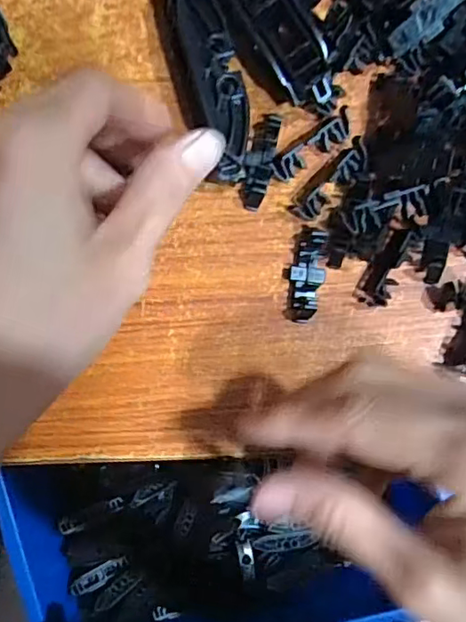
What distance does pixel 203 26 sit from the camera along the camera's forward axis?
0.236 metres

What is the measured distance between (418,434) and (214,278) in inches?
4.44

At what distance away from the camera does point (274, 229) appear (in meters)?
0.241

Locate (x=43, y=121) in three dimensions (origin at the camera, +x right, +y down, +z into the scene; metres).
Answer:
(-0.051, -0.049, 0.156)

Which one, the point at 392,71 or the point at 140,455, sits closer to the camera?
the point at 140,455

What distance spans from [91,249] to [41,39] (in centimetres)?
13.5

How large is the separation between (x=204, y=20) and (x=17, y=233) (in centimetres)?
13.0

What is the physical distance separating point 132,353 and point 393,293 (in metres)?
0.106

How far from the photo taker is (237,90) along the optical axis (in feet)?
0.767

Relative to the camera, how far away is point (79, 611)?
569 millimetres

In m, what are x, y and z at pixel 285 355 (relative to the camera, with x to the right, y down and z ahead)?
(0.020, 0.019, 0.233)

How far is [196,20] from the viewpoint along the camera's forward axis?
23.7 centimetres

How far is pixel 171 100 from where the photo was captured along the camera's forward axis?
249mm

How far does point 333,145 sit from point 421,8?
5.1 centimetres

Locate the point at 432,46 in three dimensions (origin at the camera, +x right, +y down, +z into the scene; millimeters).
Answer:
(71, -94, 247)

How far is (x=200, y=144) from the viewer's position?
0.191 meters

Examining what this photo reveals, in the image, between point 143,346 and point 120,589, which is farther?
point 120,589

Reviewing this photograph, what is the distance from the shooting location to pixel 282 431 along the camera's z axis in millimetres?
171

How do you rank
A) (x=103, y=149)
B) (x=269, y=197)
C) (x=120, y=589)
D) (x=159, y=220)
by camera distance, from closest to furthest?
(x=159, y=220)
(x=103, y=149)
(x=269, y=197)
(x=120, y=589)

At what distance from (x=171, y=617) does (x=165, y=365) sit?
48.2 cm

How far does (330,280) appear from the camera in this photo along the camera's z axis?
23.9cm

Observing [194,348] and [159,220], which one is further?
[194,348]

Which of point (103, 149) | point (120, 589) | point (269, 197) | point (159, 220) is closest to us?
point (159, 220)
